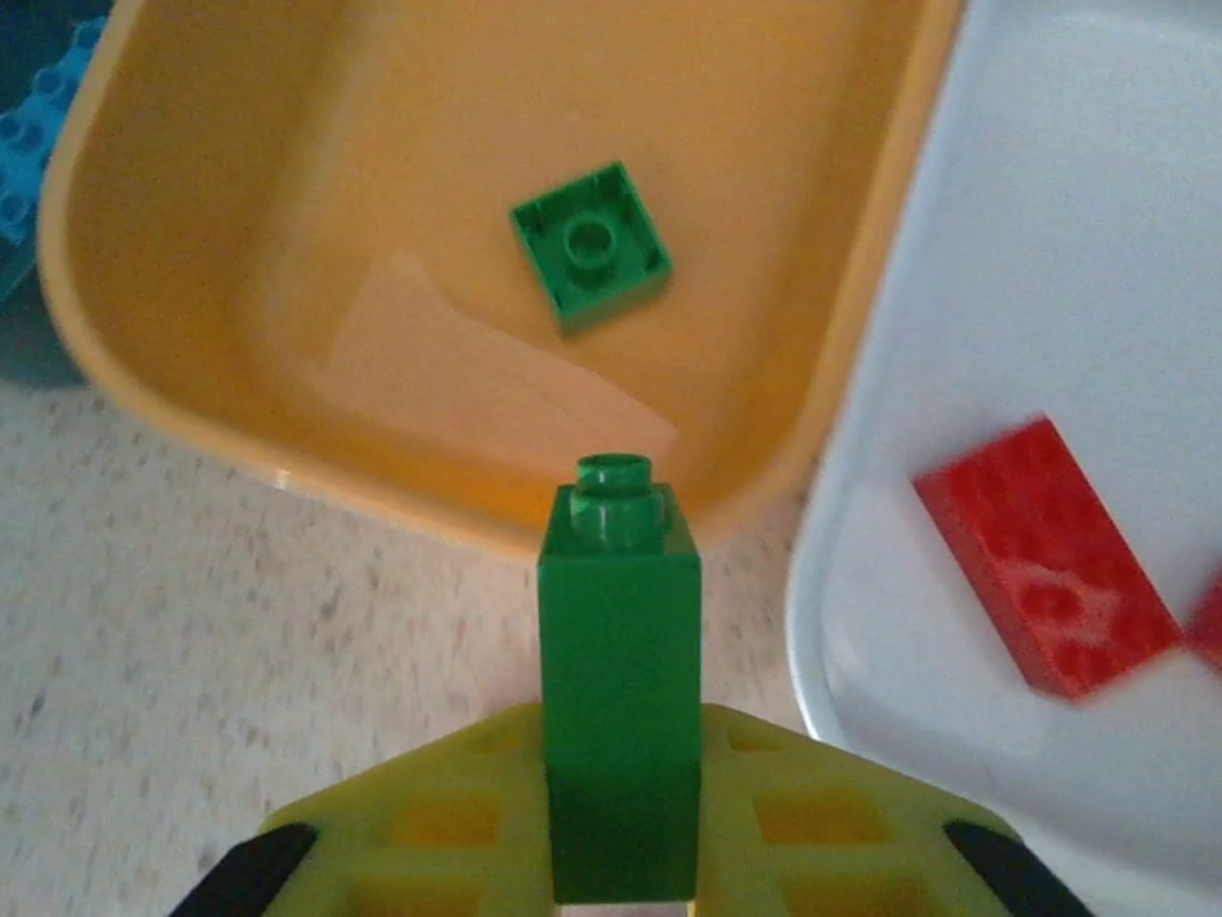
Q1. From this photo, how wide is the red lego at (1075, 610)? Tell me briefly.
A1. Around 3.6 centimetres across.

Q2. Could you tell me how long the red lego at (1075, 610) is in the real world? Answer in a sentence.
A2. I make the red lego at (1075, 610) about 6.1 centimetres.

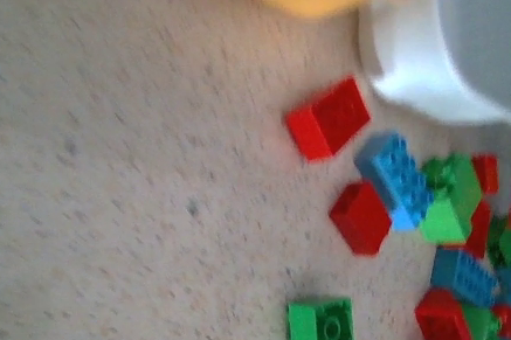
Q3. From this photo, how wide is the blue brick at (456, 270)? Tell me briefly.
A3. Around 3.2 centimetres across.

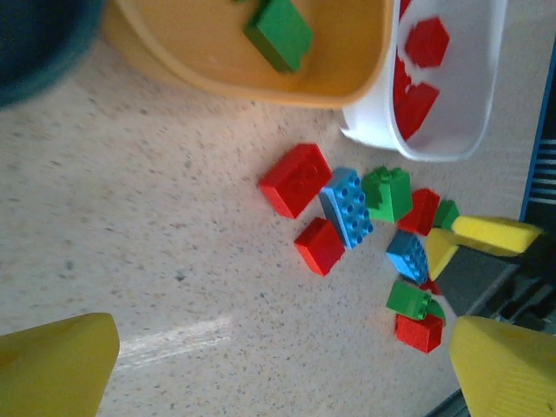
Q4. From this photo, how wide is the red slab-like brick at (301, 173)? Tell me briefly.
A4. Around 3.6 centimetres across.

